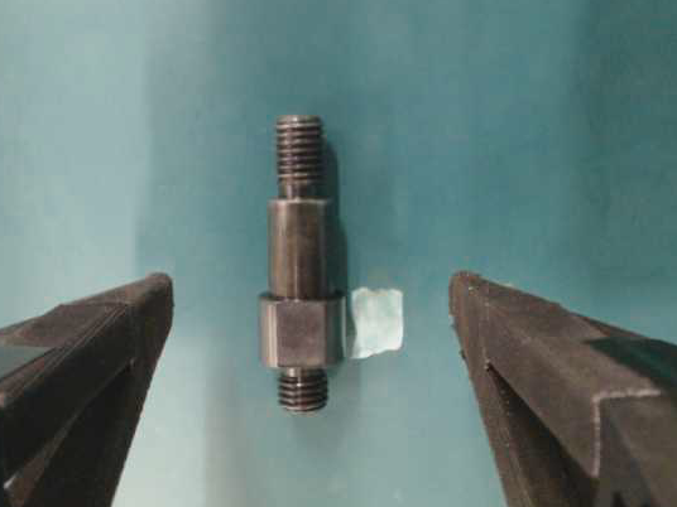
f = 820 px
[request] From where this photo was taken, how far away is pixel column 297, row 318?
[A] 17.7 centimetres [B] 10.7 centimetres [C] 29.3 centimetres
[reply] [A]
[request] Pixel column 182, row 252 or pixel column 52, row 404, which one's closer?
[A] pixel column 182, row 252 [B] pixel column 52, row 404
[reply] [B]
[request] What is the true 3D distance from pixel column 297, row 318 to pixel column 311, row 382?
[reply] 1.6 centimetres
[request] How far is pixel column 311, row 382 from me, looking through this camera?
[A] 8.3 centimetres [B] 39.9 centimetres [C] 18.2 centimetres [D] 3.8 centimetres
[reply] [C]
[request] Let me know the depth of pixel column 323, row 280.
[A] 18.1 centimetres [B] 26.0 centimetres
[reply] [A]
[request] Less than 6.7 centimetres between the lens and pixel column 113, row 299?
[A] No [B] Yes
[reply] [A]
